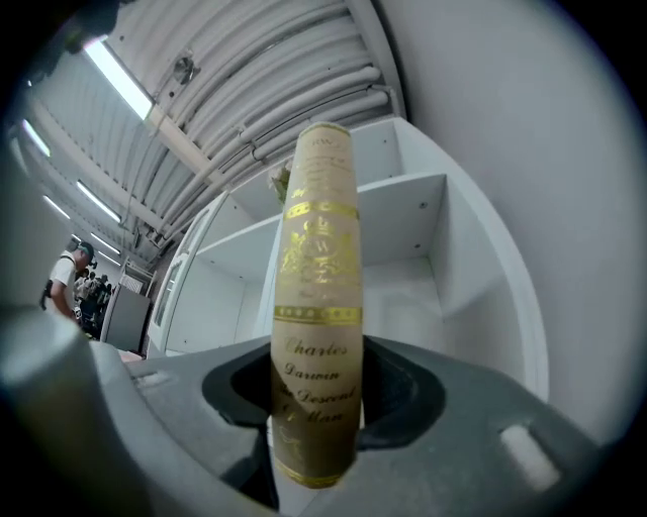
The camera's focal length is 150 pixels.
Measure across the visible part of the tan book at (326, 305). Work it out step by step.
True size ~ 4.7 cm
Edge pixels: (274, 304), (361, 306)
Size in pixels = sqrt((361 - 274)**2 + (306 - 304)**2) = 87 px
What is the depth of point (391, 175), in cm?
50.0
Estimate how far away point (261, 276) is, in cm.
55.1
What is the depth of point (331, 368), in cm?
6.3
